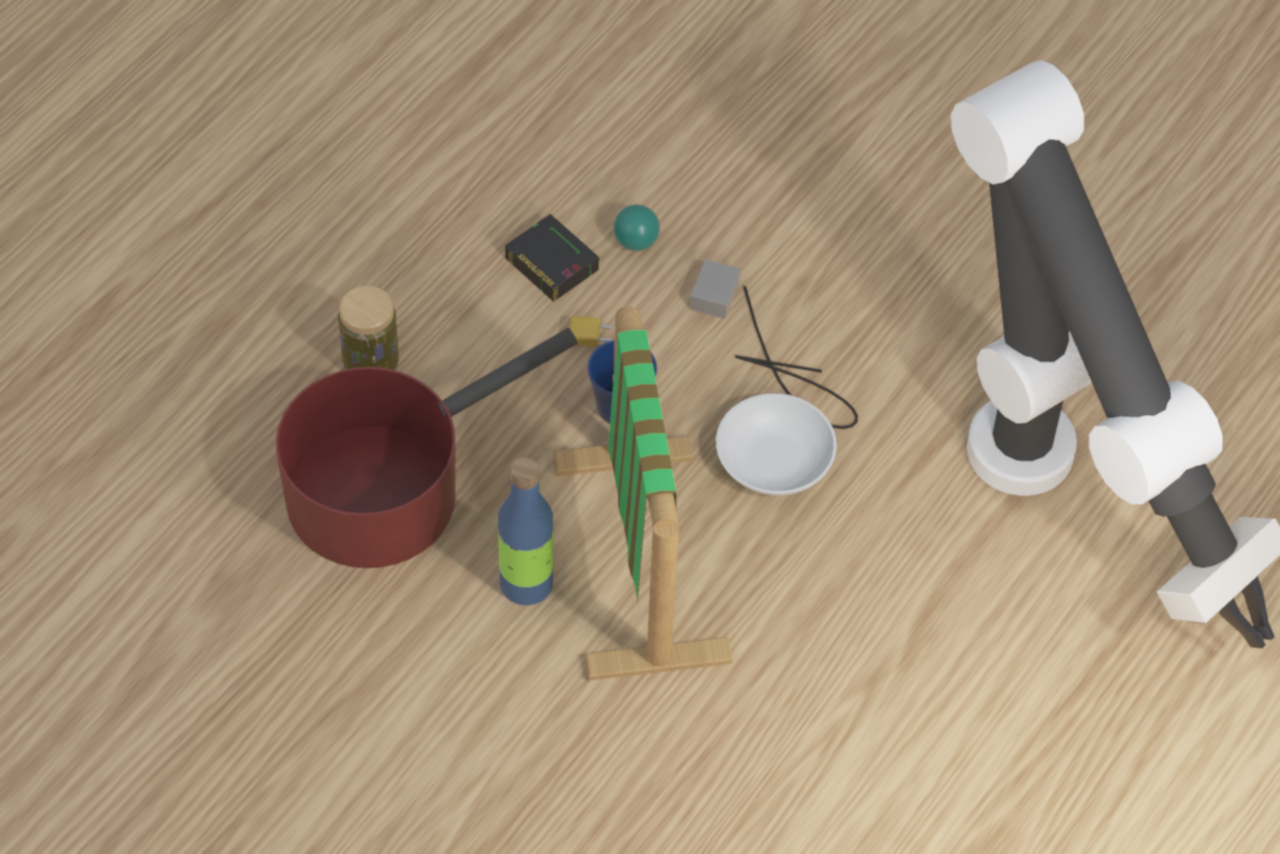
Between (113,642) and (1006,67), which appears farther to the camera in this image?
(1006,67)

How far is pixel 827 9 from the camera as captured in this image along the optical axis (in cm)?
400.6

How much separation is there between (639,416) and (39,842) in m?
0.782

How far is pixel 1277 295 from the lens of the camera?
376.3 centimetres

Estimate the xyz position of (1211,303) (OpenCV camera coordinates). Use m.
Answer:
(0.687, -0.149, 3.753)

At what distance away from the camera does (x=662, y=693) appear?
3.433 m

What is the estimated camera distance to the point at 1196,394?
3.257m

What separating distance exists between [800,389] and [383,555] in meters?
0.540

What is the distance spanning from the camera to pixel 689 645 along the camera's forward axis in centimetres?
345.5

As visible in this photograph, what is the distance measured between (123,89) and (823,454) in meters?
1.018

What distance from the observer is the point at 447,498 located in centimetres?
350.5

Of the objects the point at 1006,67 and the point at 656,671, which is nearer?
the point at 656,671

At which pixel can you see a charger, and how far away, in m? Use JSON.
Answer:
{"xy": [588, 330], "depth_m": 3.682}

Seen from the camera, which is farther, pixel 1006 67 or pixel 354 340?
pixel 1006 67

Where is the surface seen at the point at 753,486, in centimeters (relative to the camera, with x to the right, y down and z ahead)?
(13.0, 6.8, 357.3)

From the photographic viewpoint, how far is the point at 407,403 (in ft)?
11.705

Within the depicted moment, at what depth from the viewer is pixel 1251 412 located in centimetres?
366.4

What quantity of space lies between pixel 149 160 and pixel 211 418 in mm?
398

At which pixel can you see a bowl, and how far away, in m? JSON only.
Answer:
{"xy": [776, 444], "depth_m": 3.619}
